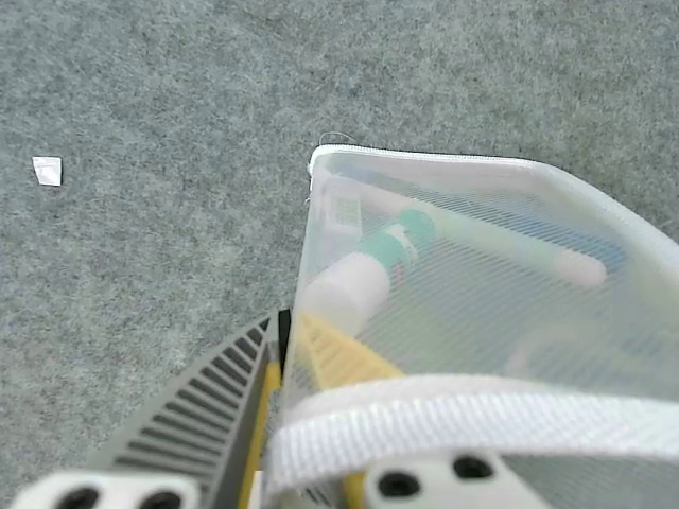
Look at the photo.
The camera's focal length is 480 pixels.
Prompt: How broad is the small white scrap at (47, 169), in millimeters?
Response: 13 millimeters

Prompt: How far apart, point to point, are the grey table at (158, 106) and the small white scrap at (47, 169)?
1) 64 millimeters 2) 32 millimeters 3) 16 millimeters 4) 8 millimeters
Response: 1

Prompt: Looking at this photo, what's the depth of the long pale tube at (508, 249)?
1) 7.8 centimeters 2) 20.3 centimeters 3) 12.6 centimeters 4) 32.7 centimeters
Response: 2

